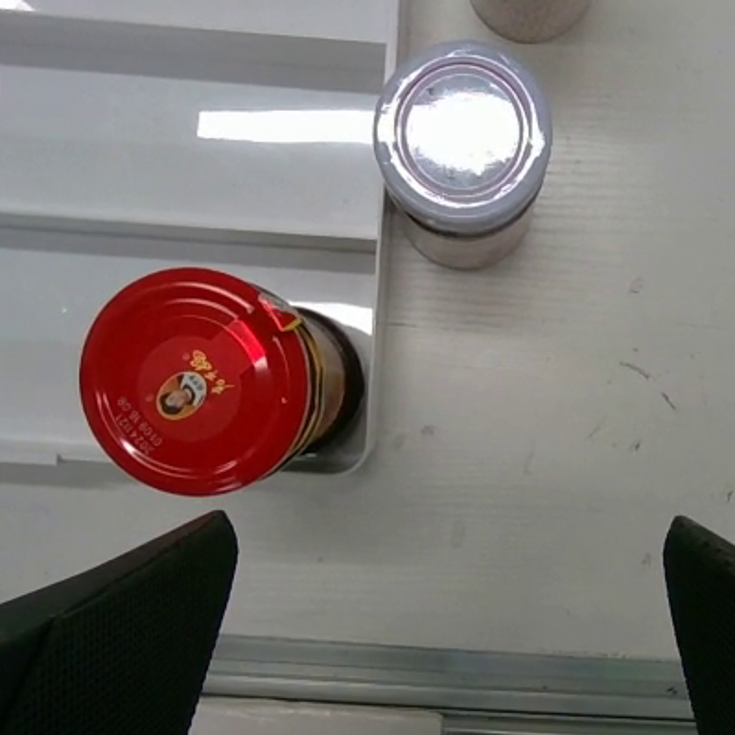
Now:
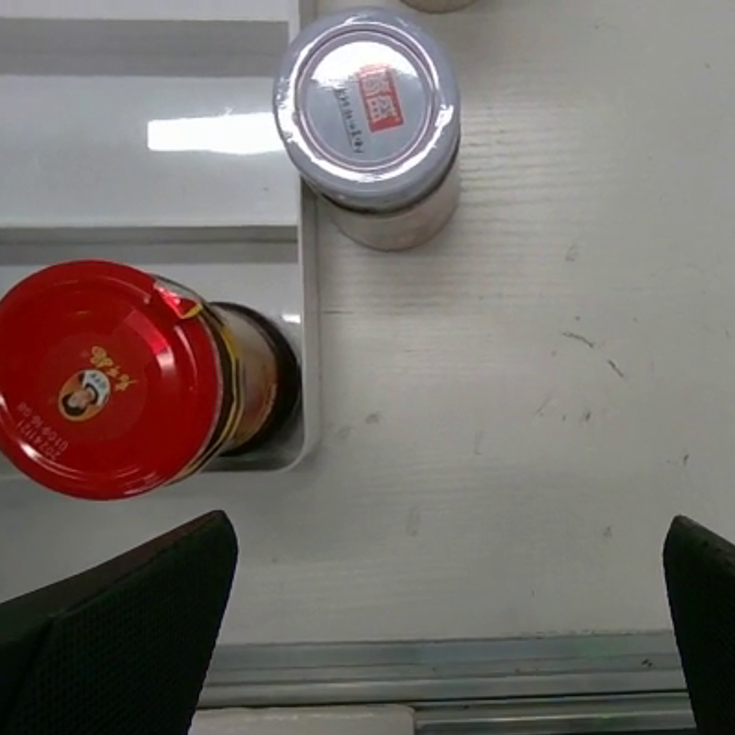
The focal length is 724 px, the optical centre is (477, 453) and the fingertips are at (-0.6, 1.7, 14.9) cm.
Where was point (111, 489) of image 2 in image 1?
[201, 485]
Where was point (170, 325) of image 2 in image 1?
[269, 335]
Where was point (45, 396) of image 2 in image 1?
[144, 394]
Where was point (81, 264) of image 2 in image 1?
[190, 271]
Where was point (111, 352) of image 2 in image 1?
[210, 357]
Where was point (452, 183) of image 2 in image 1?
[530, 211]
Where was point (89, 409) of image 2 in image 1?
[185, 409]
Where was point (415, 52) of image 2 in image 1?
[514, 88]
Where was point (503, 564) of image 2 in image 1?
[541, 582]
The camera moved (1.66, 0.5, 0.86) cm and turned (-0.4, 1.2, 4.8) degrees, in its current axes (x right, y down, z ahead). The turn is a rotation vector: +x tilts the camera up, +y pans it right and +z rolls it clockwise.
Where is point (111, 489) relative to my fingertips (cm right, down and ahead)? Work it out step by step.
Same point in image 1: (201, 485)
Lens distortion: small
With the camera's turn undone = (201, 485) rotated by (0.4, -1.2, -4.8) degrees = (187, 504)
Parallax in x = 187 - 111 = 76 px
Pixels from centre = 187 - 477 = -290 px
Depth = (focal length * move right - pixels from centre * move ahead) / parallax = (724 * 1.66 - (-290) * 0.86) / 76 = (1201.84 - (-249.4)) / 76 = 1451.24 / 76 = 19.1 cm
Right of the camera ≈ -9.8 cm
Down from the camera ≈ 1.0 cm
From the fingertips = (right, down, depth) - fingertips = (-9.8, 1.0, 19.1) - (-0.6, 1.7, 14.9) = (-9.2, -0.7, 4.2) cm
If I closed now, would that point be between the fingertips? no
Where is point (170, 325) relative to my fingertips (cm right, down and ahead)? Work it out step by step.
Same point in image 1: (269, 335)
Lens distortion: small
With the camera's turn undone = (269, 335) rotated by (0.4, -1.2, -4.8) degrees = (243, 348)
Parallax in x = 243 - 170 = 73 px
Pixels from centre = 243 - 477 = -234 px
Depth = (focal length * move right - pixels from centre * move ahead) / parallax = (724 * 1.66 - (-234) * 0.86) / 73 = (1201.84 - (-201.24)) / 73 = 1403.08 / 73 = 19.2 cm
Right of the camera = (x - centre x) * depth / focal length = (170 - 477) * 19.2 / 724 = -8.1 cm
Down from the camera = (y - centre y) * depth / focal length = (325 - 453) * 19.2 / 724 = -3.4 cm
From the fingertips = (right, down, depth) - fingertips = (-8.1, -3.4, 19.2) - (-0.6, 1.7, 14.9) = (-7.5, -5.1, 4.3) cm
If I closed now, would that point be between the fingertips? no
